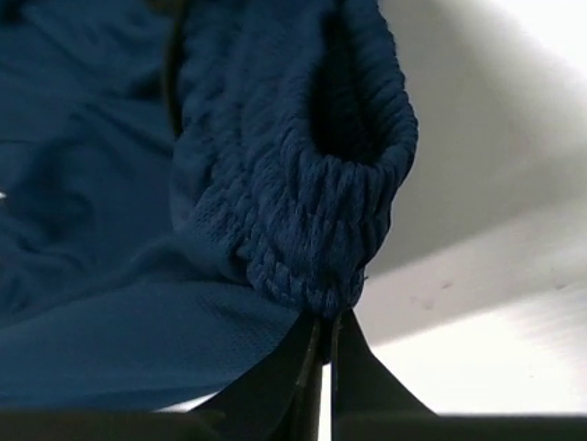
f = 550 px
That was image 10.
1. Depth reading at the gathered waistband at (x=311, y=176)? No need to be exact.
14 cm
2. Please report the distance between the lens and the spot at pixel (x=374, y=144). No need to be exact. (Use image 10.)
17 cm
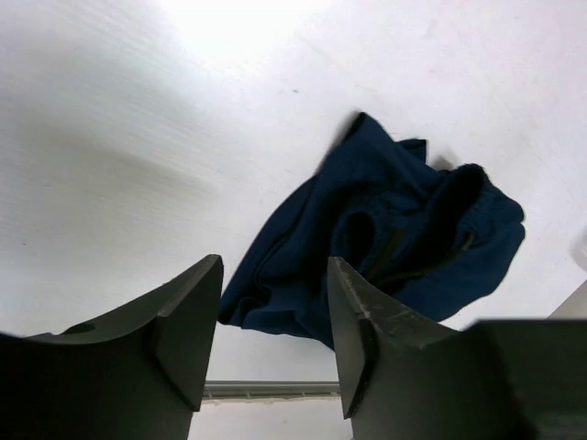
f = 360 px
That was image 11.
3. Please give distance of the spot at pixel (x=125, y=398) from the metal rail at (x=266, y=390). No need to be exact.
42 cm
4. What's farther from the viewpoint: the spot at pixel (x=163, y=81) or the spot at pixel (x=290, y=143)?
the spot at pixel (x=290, y=143)
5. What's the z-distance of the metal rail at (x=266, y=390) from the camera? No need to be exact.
44 cm
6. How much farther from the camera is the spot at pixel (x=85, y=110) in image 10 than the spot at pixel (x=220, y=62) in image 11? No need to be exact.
12 cm
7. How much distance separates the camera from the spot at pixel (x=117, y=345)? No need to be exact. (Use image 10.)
25 cm
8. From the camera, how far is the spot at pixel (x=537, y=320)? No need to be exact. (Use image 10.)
23 cm
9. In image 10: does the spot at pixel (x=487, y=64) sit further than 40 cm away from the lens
no
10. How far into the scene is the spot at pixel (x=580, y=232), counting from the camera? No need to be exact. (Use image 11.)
57 cm
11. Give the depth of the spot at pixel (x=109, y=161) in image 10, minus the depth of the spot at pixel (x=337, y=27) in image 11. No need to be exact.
11 cm
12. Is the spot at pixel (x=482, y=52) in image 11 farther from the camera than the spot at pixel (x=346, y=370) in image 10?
yes
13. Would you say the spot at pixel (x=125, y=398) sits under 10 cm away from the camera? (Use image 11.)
yes
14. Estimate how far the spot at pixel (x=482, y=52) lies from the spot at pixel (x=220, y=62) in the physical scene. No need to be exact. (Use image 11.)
22 cm
